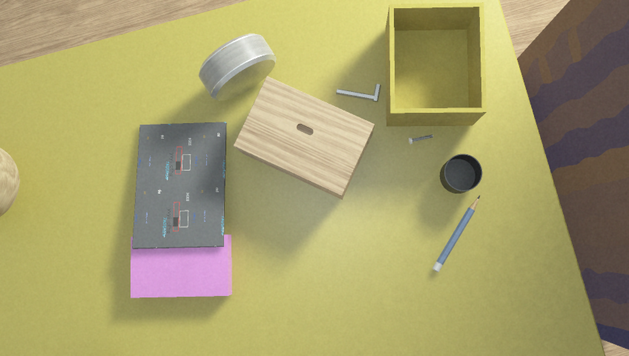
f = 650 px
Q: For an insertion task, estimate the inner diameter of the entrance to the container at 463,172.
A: Around 39 mm.
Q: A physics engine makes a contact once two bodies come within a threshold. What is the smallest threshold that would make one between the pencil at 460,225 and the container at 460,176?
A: Around 12 mm.
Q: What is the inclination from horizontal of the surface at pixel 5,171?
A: Around 88 deg.
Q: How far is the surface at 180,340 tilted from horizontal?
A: Around 0 deg.
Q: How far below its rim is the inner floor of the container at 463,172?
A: Around 35 mm.
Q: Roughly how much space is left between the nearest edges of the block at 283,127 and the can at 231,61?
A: Around 15 mm.
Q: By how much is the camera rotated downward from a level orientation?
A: Around 84 deg.
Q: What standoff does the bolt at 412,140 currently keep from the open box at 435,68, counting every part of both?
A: Around 10 mm.
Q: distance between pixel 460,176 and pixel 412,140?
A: Around 69 mm.
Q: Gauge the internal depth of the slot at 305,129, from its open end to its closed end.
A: Around 7 mm.
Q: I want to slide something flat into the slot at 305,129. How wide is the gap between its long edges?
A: Around 8 mm.
